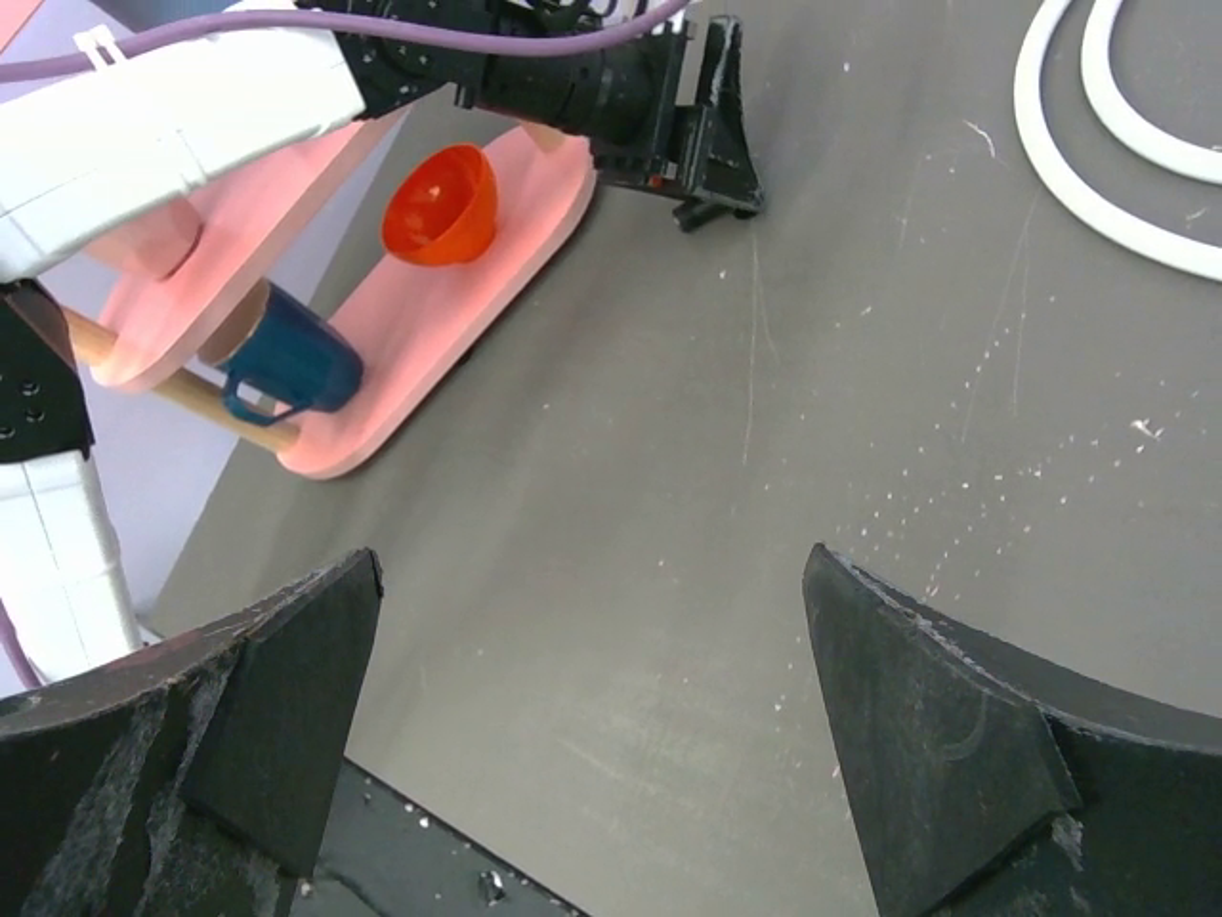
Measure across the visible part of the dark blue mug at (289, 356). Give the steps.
True size ≈ 10.1 cm
Opposite edges: (237, 416), (321, 322)
Apparent size = √((321 − 237)² + (416 − 322)²) = 126 px
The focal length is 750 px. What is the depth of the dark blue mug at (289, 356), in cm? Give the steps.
Depth = focal length × true size ÷ apparent size = 750 × 10.1 ÷ 126 = 60.1 cm
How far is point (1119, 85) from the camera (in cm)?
42.8
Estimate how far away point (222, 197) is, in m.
0.552
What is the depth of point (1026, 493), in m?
0.365
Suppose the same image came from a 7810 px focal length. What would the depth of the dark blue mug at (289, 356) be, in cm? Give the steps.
Depth = focal length × true size ÷ apparent size = 7810 × 10.1 ÷ 126 = 626.0 cm
